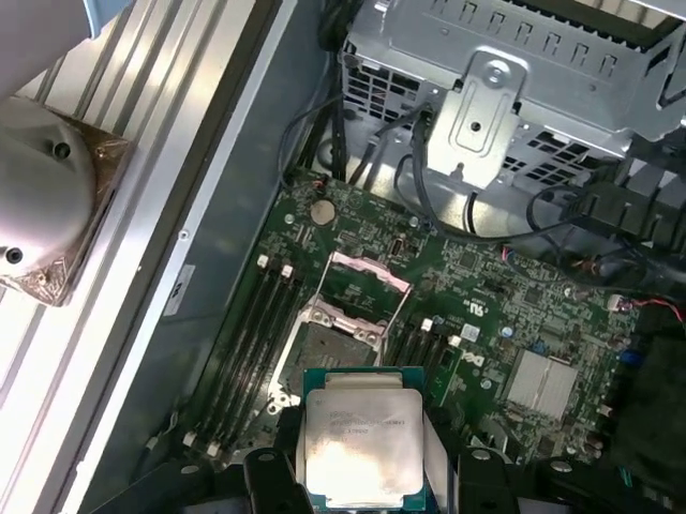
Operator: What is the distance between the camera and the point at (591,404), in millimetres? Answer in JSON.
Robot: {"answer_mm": 331}
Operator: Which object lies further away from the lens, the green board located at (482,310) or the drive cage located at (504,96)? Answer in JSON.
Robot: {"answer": "green board"}
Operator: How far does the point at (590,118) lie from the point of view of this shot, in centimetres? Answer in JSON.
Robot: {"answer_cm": 26.5}
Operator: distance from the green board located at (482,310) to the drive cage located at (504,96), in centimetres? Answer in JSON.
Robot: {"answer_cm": 16.0}
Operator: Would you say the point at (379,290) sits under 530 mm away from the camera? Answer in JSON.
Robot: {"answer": true}
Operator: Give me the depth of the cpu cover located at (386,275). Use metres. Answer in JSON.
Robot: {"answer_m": 0.339}
